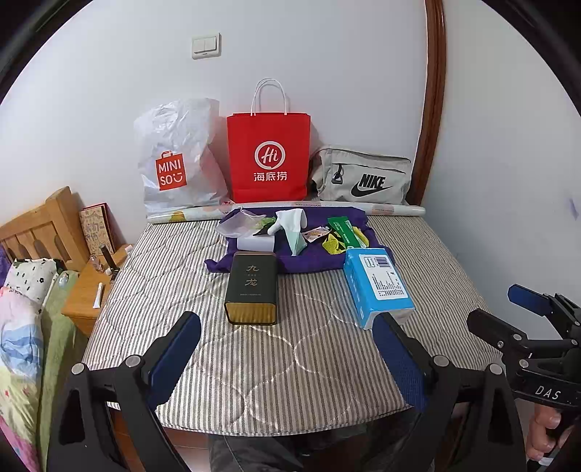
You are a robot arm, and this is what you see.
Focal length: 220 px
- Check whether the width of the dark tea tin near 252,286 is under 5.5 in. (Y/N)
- Y
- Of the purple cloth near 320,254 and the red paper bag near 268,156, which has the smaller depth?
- the purple cloth
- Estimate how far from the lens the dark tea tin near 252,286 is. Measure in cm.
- 34.3 cm
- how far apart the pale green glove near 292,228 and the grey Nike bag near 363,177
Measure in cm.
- 31.4 cm
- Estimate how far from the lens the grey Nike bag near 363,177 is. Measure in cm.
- 62.5 cm
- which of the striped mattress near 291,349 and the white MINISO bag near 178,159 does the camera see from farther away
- the white MINISO bag
